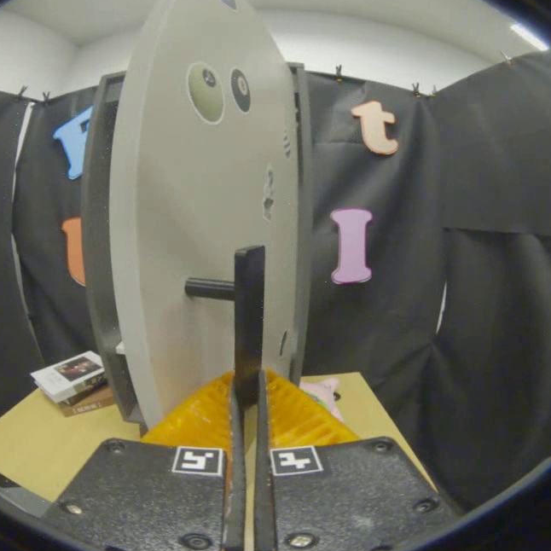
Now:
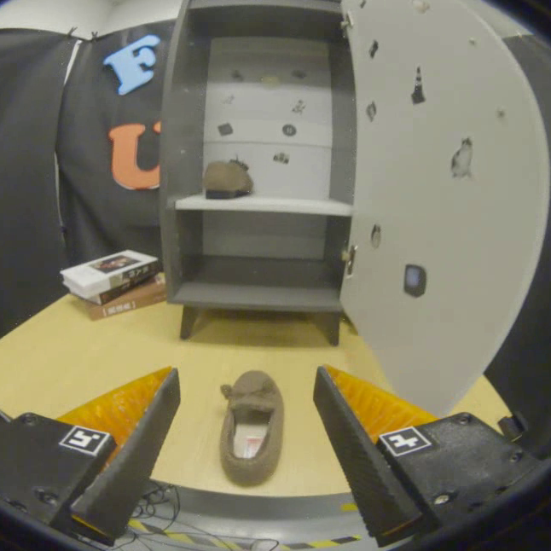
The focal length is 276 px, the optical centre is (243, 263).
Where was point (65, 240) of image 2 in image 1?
[33, 328]
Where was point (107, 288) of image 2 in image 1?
[73, 394]
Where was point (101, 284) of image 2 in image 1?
[68, 391]
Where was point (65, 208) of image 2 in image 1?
[29, 296]
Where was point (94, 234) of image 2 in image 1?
[59, 325]
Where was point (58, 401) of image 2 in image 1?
[52, 490]
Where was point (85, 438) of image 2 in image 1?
on the gripper
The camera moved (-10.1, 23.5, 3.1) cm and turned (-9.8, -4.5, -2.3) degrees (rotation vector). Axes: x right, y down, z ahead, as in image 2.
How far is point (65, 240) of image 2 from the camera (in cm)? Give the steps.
In image 1: (33, 328)
Lens distortion: too large to triangulate
Depth ≈ 101.9 cm
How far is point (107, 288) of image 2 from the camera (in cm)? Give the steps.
In image 1: (73, 394)
Lens distortion: too large to triangulate
Depth ≈ 66.5 cm
